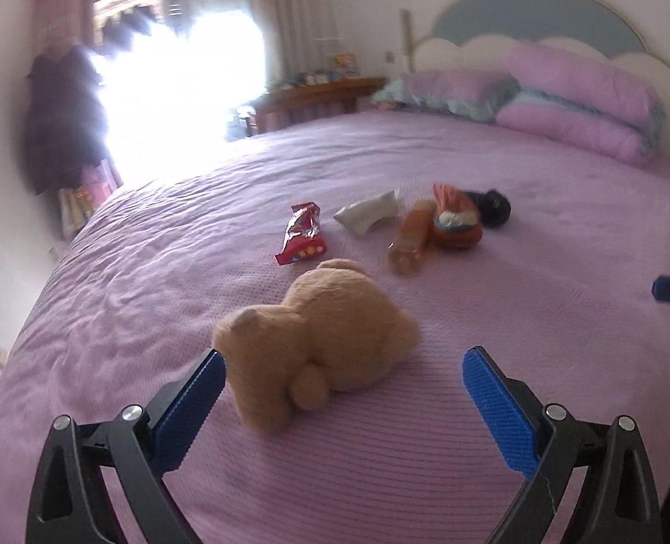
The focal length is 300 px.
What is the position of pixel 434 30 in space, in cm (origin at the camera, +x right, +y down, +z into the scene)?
(60.3, -150.6, 129.7)

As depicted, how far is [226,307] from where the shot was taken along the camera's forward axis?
0.25 meters

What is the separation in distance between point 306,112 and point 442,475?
2.60 m

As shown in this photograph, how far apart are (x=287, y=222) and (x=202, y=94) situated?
94.19 inches

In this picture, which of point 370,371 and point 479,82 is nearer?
point 370,371

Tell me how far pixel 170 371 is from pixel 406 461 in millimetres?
181

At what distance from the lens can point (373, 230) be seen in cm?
32.7

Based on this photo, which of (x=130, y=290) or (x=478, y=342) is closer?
(x=478, y=342)

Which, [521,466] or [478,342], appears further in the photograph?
[478,342]

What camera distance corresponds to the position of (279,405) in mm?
146

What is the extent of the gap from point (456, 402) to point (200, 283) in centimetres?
26.5

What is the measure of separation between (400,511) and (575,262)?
0.936 ft

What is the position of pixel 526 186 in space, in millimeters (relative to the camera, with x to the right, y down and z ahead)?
(323, -145, 409)

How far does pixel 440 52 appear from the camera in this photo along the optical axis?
1366 millimetres

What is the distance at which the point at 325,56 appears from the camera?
2.06 meters

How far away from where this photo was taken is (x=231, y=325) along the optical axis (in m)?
0.15

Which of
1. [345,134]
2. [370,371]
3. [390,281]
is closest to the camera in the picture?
[370,371]

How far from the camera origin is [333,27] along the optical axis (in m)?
1.93

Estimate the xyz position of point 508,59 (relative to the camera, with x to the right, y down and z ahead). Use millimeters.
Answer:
(637, -794, 739)

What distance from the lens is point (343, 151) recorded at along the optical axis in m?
0.70

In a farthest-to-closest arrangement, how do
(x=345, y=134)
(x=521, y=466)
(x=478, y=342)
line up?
(x=345, y=134), (x=478, y=342), (x=521, y=466)

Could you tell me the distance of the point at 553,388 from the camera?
5.48 inches

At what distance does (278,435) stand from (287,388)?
0.109ft
